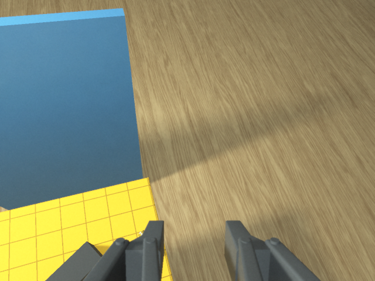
**Question:** Determine if the block is positioned left of the end effector.
**Answer:** Yes.

**Question:** What's the vertical misalignment between the gripper heading and the block, seen in the wrist cam? Tell me briefly.
**Answer:** Around 6.7 inches down, I think.

**Question:** How far to go forward till I'm level with the block? Tell me briefly.
**Answer:** 8.6 inches forward.

